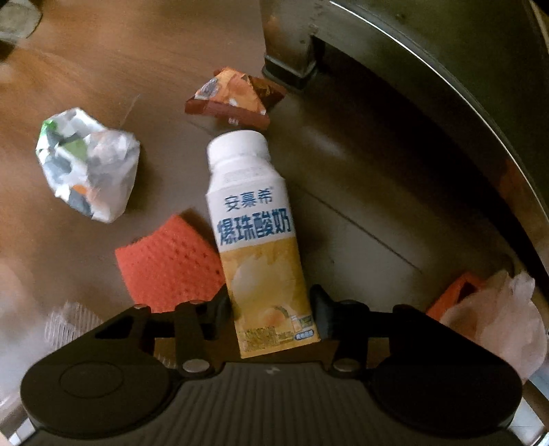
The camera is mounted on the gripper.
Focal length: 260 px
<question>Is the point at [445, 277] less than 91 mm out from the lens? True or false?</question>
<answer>false</answer>
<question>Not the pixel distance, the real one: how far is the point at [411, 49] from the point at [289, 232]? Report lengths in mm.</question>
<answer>98</answer>
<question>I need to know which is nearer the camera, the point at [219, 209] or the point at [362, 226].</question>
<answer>point at [219, 209]</answer>
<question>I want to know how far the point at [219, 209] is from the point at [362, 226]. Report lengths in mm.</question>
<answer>117</answer>
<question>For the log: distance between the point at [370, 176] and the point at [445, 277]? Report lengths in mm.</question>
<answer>117</answer>
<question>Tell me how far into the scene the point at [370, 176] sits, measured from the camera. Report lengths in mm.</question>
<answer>183</answer>
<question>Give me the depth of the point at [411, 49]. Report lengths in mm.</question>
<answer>67</answer>
